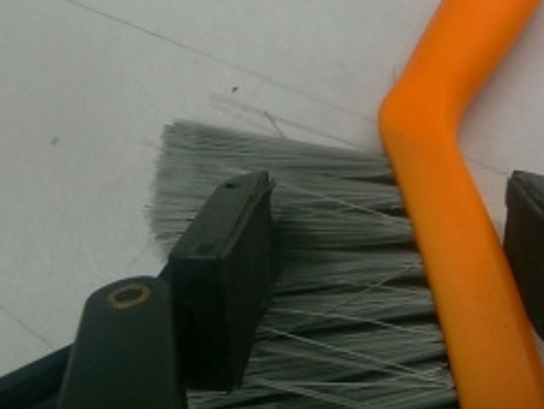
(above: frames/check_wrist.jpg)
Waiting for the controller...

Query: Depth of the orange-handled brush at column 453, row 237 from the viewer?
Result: About 0.089 metres.
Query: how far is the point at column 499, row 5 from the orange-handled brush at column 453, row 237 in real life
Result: About 0.059 metres.
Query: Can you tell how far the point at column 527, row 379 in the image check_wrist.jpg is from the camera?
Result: About 0.077 metres.
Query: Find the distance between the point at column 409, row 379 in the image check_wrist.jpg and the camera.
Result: About 0.087 metres.
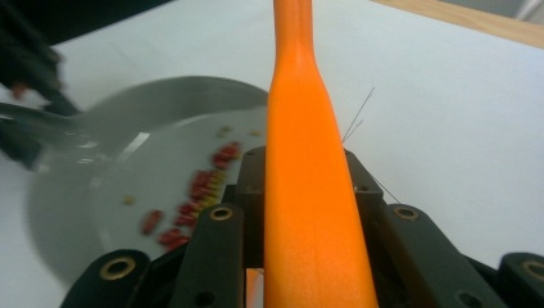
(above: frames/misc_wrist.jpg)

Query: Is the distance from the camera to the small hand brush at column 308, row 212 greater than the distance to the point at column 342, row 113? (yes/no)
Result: No.
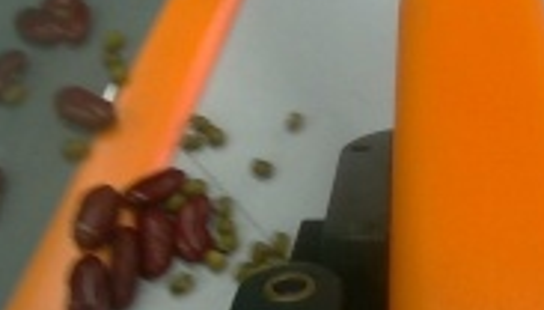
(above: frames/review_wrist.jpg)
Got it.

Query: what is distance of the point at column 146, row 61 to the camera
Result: About 0.184 metres.
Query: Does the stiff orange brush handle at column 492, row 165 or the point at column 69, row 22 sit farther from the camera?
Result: The point at column 69, row 22.
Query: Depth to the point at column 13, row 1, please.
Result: About 0.205 metres.
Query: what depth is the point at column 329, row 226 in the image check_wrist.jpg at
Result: About 0.101 metres.
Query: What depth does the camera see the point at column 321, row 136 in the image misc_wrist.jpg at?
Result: About 0.086 metres.
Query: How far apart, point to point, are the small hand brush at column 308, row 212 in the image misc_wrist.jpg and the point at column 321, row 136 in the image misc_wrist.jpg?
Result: About 0.026 metres.
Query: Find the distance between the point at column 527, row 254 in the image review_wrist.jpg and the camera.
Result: About 0.069 metres.
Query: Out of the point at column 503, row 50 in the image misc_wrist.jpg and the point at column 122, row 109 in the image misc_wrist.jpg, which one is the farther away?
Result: The point at column 503, row 50 in the image misc_wrist.jpg.
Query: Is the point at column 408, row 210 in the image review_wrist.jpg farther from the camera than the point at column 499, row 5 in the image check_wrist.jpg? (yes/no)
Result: No.
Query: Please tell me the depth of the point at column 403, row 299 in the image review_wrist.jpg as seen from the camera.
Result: About 0.072 metres.
